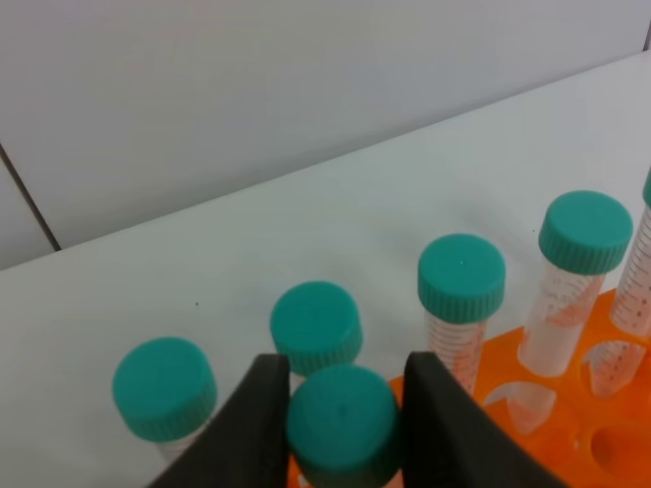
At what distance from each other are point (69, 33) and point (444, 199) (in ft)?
0.70

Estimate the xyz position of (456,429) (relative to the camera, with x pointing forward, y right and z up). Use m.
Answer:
(0.092, 0.018, -0.027)

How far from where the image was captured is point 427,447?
101 mm

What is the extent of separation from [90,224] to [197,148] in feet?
0.25

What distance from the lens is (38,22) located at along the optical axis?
27.8cm

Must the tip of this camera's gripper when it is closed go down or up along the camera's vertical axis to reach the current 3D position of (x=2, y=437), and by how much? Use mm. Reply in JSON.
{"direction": "down", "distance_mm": 52}

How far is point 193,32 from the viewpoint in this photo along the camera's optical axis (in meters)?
0.32

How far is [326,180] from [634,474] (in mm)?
248

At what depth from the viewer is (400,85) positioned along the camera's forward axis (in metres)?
0.40

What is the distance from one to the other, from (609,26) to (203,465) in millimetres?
452

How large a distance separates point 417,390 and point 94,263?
27.5 cm

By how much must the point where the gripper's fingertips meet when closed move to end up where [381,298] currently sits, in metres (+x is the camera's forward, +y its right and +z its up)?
(0.184, 0.021, 0.004)

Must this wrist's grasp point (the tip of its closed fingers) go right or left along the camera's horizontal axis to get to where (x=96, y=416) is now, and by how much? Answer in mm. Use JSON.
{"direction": "left", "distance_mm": 107}

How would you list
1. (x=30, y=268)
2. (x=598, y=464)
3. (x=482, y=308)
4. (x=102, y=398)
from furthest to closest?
1. (x=30, y=268)
2. (x=102, y=398)
3. (x=598, y=464)
4. (x=482, y=308)

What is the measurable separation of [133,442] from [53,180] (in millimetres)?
151

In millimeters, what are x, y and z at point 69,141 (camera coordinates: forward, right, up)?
(322, -136, 54)

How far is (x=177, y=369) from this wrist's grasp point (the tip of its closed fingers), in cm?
3.6

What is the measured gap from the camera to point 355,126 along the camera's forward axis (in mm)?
405

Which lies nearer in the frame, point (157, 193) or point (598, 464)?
point (598, 464)

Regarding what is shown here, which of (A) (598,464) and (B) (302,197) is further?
(B) (302,197)

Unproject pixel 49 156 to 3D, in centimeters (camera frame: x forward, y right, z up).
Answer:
(32.2, -14.6, 4.7)

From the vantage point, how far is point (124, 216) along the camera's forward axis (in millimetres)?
367

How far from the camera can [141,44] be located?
0.31 meters

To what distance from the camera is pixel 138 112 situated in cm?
33.1

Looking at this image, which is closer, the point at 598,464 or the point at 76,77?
the point at 598,464

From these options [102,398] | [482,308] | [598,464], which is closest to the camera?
[482,308]

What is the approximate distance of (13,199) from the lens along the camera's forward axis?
329 millimetres
